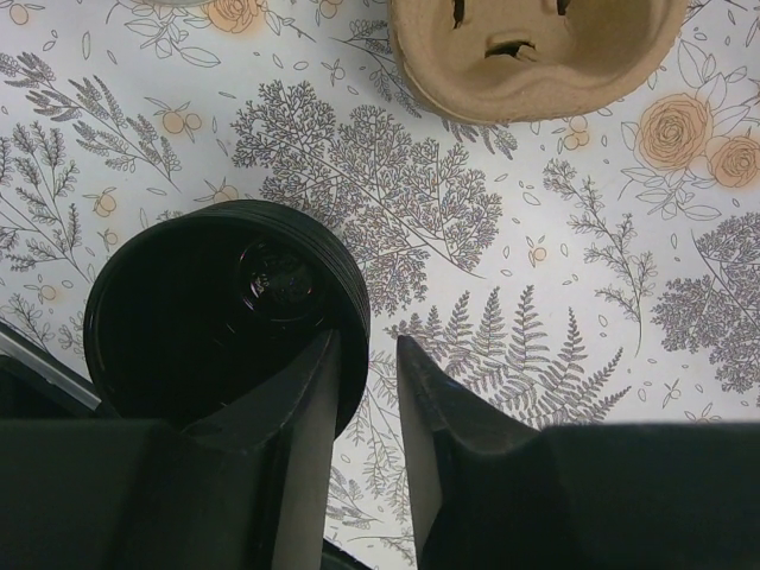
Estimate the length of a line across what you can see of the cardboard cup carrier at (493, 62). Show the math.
Actual size ≈ 9.6 cm
Endpoints: (399, 62), (660, 62)
Apparent size = 660 - 399 = 261 px
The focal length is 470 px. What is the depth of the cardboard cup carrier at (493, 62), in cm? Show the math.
Distance = focal length * actual size / apparent size = 470 * 9.6 / 261 = 17.3 cm
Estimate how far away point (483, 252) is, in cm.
26.7
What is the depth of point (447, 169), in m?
0.254
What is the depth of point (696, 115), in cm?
24.5
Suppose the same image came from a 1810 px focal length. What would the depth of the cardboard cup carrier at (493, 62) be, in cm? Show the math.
Distance = focal length * actual size / apparent size = 1810 * 9.6 / 261 = 66.6 cm
